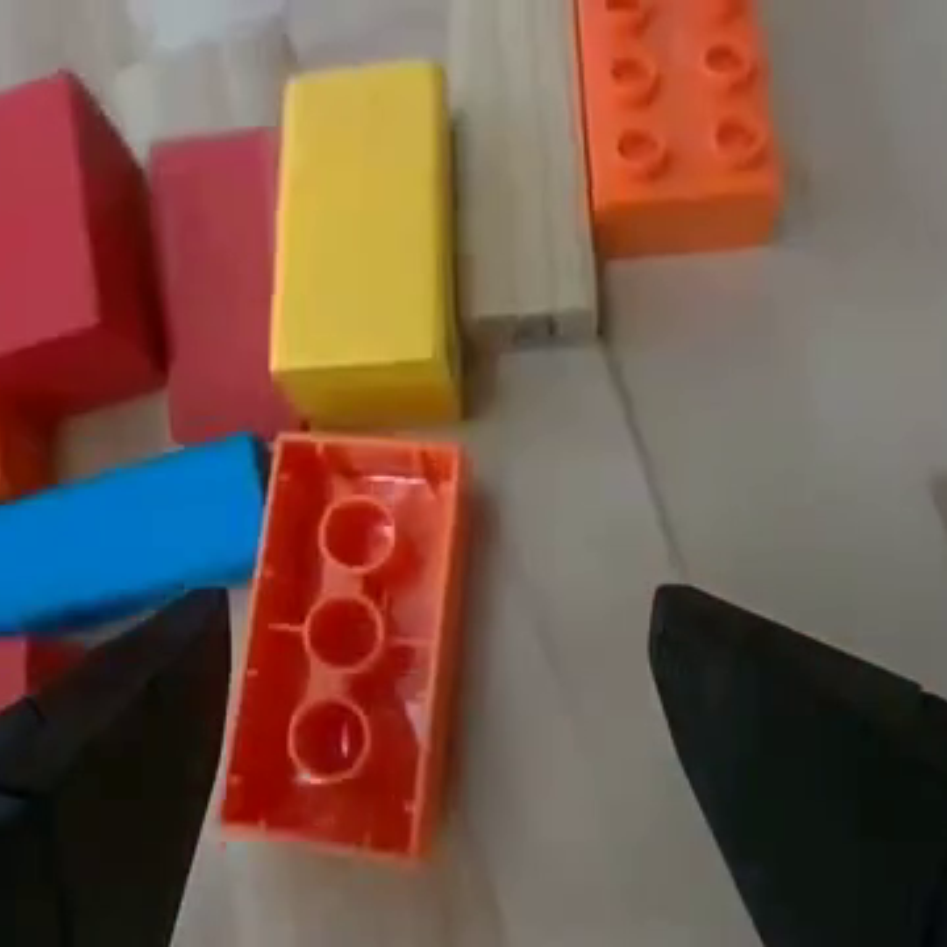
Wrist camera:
Input: Where, left or right, would the orange block seen at (682, 148) be in a top-bottom flipped copy of the picture?
Output: Right.
Input: Viewing this image upside down (turned, not mirrored), which side of the red block seen at (56, 314) is the orange block seen at (682, 148) on, right or left?
Output: Left.
Input: Which side of the red block seen at (56, 314) needs a block so the yellow block seen at (361, 303) can't slide sideways into it, left or right, from the camera's view?
Output: Right.
Input: If this photo were flipped upside down, would the red block seen at (56, 314) appear above the orange block seen at (682, 148)?
Output: Yes.
